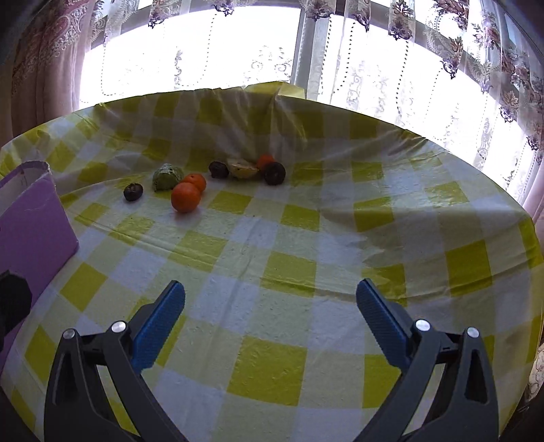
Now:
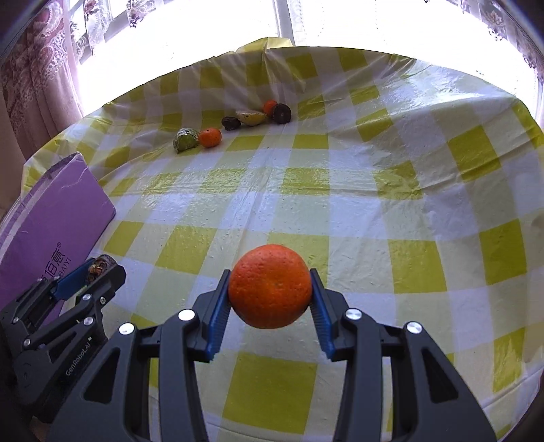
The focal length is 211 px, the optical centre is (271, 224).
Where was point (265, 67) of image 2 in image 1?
[270, 115]
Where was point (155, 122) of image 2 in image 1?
[141, 144]
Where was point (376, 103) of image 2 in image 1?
[378, 186]
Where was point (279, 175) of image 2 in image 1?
[263, 260]
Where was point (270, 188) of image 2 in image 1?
[250, 276]
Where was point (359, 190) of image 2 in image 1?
[345, 294]
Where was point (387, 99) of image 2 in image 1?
[390, 184]
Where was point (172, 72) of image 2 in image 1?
[173, 93]
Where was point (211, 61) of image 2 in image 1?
[216, 92]
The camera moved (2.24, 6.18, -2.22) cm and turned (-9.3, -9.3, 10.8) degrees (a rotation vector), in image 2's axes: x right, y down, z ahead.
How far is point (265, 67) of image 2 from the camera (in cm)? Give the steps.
Match in image 1: (270, 115)
Lens distortion: too large to triangulate
Estimated depth ≈ 35.7 cm
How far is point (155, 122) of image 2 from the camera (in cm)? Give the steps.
Match in image 1: (141, 144)
Lens distortion: too large to triangulate
Estimated depth ≈ 43.5 cm
